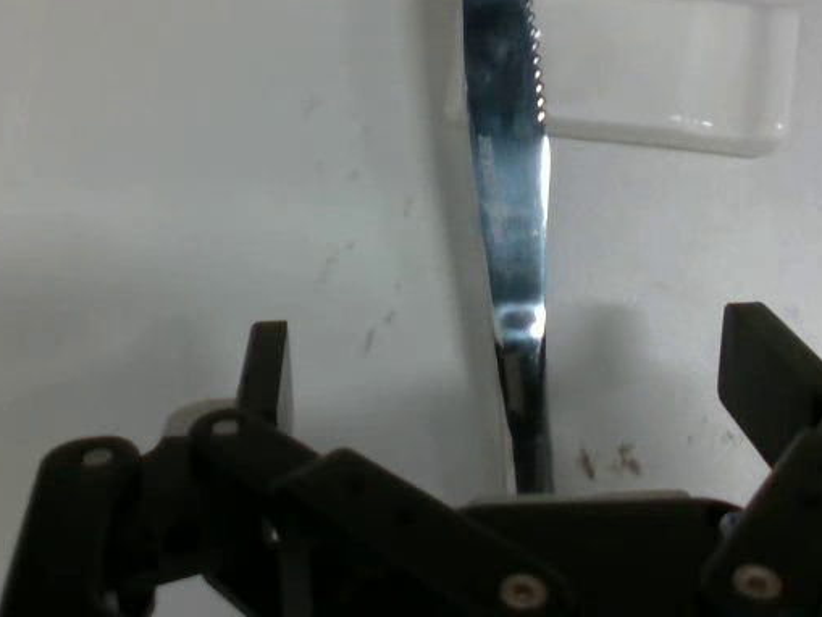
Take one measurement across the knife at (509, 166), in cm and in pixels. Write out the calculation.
Physical span ≈ 1.7 cm
Endpoints: (474, 170), (549, 163)
Apparent span = √((549 - 474)² + (170 - 163)²) = 75 px
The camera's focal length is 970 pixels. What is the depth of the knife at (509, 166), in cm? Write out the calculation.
Depth = focal length × physical span / apparent span = 970 × 1.7 / 75 = 22.0 cm
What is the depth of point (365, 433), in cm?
23.2
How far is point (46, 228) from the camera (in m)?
0.24
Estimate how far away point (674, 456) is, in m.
0.23
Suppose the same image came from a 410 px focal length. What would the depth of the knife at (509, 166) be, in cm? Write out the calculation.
Depth = focal length × physical span / apparent span = 410 × 1.7 / 75 = 9.3 cm
